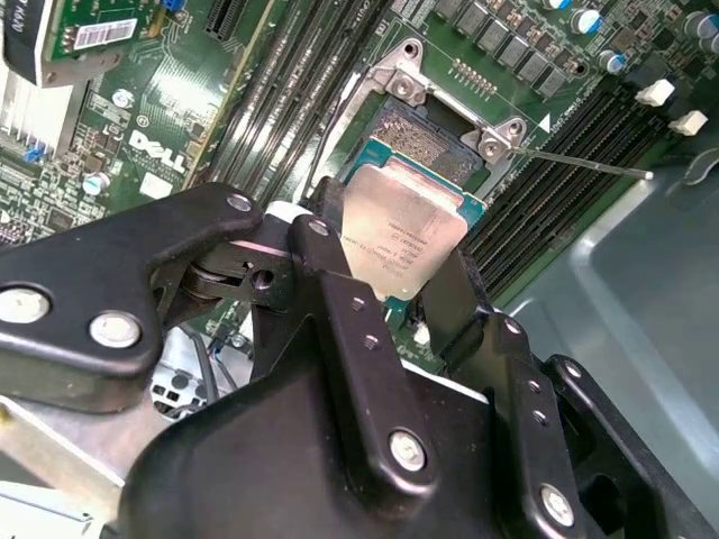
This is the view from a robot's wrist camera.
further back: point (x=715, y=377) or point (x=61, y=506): point (x=61, y=506)
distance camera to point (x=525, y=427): 8.0 centimeters
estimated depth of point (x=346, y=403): 6.6 centimeters
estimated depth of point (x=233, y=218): 9.9 centimeters
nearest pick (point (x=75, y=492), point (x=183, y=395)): point (x=75, y=492)
